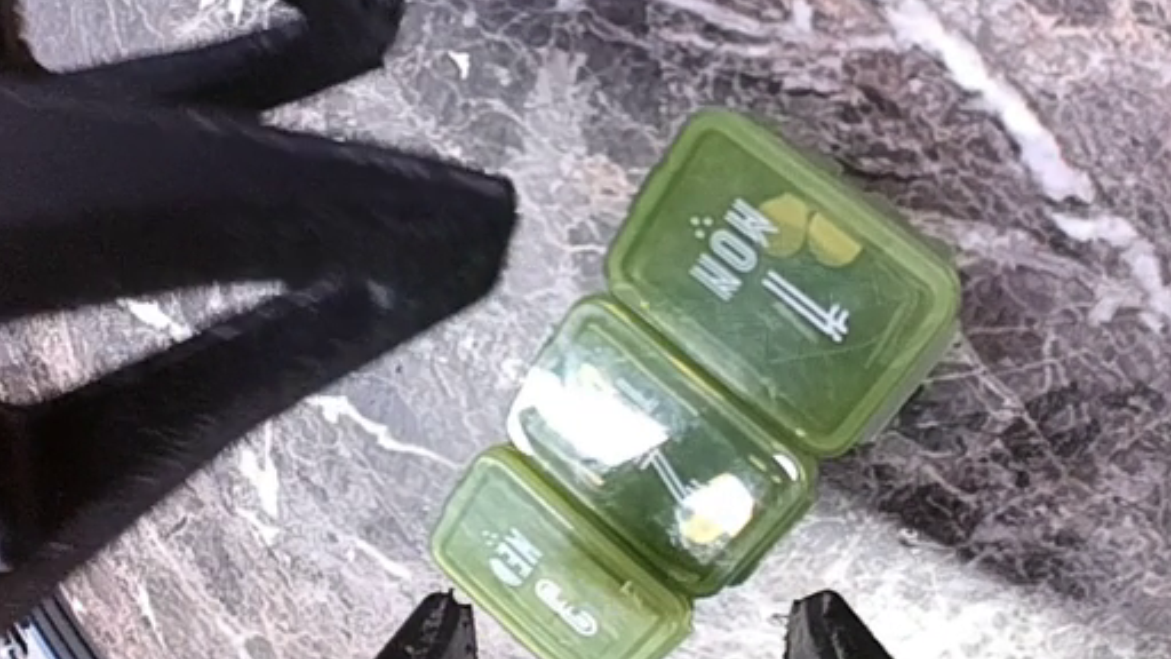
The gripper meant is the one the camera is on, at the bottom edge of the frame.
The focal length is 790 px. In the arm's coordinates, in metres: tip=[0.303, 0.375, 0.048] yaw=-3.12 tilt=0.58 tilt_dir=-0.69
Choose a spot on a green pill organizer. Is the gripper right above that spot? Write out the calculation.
Green pill organizer: at (774, 316)
Spot straight below the gripper: (660, 599)
Gap right in the image ~ 0.015 m
Gap up in the image ~ 0.042 m
Image right, in the arm's axes = (cos(yaw), sin(yaw)) = (cos(-3.12), sin(-3.12)) = (-1.000, -0.022)
Image up, in the arm's axes = (-sin(yaw), cos(yaw)) = (0.022, -1.000)
Move = gap right * image right + gap up * image up = 0.015 * (-1.000, -0.022) + 0.042 * (0.022, -1.000) = (-0.014, -0.042) m
Target = tip + move = (0.303, 0.375) + (-0.014, -0.042) = (0.289, 0.333) m
Length of the move = sqrt((-0.014)**2 + (-0.042)**2) = 0.044 m
Lined up (within 0.02 m)? 0.044 >= 0.02, so no
